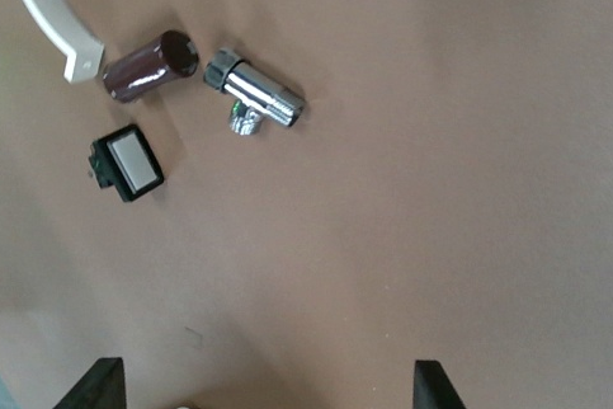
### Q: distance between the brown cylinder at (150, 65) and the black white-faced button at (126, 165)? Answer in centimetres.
9.0 centimetres

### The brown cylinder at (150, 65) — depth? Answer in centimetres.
29.2 centimetres

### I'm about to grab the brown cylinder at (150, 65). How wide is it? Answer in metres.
0.024 metres

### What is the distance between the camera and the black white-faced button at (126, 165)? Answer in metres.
0.353 metres

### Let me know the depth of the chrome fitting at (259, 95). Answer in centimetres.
27.8 centimetres

